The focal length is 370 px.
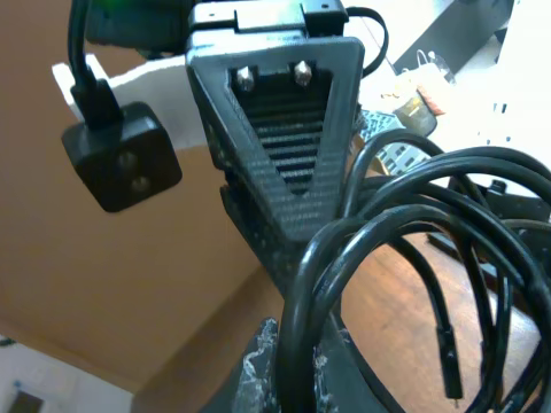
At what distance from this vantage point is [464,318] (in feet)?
1.422

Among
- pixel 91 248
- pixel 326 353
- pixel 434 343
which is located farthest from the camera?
pixel 91 248

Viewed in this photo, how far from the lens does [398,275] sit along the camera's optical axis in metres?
0.558

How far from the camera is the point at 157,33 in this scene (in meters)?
0.209

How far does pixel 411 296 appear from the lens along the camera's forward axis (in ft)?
1.689

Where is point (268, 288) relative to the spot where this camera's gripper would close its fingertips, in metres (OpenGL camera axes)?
(-0.021, -0.145, -0.721)

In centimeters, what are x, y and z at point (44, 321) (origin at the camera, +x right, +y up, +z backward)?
(-51.1, -25.6, -85.9)

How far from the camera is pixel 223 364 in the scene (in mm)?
752

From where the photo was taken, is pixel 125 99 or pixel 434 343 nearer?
pixel 125 99

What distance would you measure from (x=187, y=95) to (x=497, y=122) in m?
0.257

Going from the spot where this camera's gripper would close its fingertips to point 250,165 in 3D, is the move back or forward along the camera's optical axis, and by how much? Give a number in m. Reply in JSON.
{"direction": "forward", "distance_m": 0.027}

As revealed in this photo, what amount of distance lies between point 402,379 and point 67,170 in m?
0.709

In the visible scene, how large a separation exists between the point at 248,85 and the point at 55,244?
81.7 cm

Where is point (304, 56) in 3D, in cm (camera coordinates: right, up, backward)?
(1.1, 5.4, -13.5)

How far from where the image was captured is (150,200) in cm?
81.3

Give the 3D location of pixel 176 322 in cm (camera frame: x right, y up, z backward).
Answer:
(-23.8, -28.2, -92.0)

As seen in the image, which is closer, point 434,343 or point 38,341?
point 434,343

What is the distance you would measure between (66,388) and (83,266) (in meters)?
0.263

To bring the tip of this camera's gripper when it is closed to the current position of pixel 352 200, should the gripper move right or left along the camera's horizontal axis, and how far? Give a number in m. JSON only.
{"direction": "right", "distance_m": 0.018}

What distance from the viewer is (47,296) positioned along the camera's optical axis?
84.1cm

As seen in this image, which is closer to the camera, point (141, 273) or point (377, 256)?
point (377, 256)

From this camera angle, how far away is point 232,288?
0.918 metres

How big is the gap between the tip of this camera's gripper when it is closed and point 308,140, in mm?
65

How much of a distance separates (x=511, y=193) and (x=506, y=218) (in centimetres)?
2.6

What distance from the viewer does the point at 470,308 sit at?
1.434 ft

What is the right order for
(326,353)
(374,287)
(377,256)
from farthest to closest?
(377,256) > (374,287) > (326,353)

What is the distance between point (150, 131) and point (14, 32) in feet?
2.295
